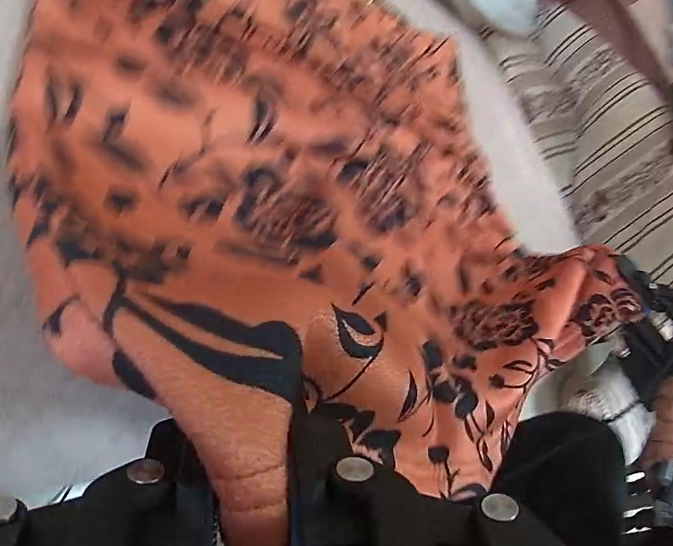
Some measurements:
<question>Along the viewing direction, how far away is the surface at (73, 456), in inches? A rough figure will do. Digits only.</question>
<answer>7</answer>
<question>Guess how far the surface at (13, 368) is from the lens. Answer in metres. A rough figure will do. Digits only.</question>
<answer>0.16</answer>
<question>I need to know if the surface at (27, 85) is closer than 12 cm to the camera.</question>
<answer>No.</answer>
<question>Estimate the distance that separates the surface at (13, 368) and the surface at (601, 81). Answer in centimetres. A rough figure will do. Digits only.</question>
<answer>108</answer>
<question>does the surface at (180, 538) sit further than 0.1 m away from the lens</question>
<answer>No.</answer>
